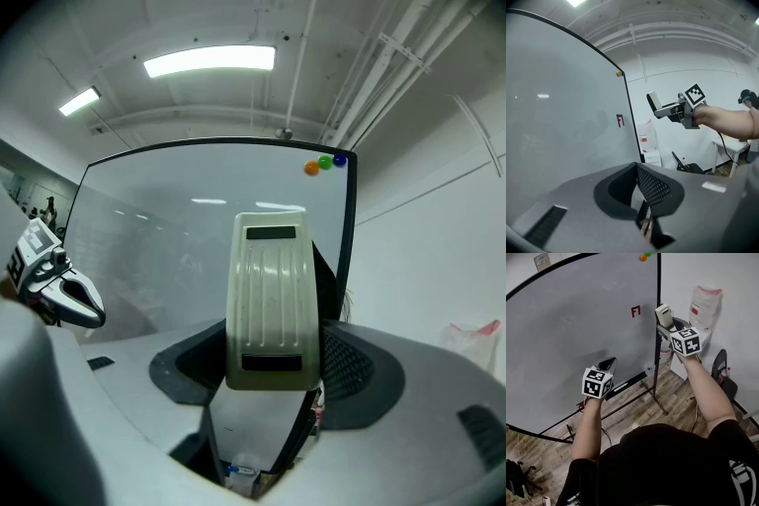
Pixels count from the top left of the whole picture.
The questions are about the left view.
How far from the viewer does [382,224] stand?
106.2cm

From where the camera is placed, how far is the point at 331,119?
1271 millimetres

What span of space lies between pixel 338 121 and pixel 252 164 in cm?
188.0

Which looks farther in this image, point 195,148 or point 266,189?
point 195,148

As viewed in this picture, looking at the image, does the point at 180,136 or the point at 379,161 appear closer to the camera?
the point at 379,161

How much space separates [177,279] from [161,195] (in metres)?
0.213

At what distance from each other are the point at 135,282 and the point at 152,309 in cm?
8.5

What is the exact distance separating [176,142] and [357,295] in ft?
5.666

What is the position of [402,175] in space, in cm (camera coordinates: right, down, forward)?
(130.2, -69.6, 84.5)

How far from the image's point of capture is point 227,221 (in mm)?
290

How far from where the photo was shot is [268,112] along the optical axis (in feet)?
5.377

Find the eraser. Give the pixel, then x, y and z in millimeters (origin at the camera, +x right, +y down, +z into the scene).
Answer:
(271,296), at (12, 30, 97)

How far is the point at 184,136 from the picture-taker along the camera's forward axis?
2.452 meters

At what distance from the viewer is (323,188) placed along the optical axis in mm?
256

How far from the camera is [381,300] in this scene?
0.938m

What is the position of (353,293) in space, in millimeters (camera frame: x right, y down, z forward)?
(1036, 435, 1312)

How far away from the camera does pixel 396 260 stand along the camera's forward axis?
33.93 inches

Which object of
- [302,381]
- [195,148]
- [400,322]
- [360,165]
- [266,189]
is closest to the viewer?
[302,381]
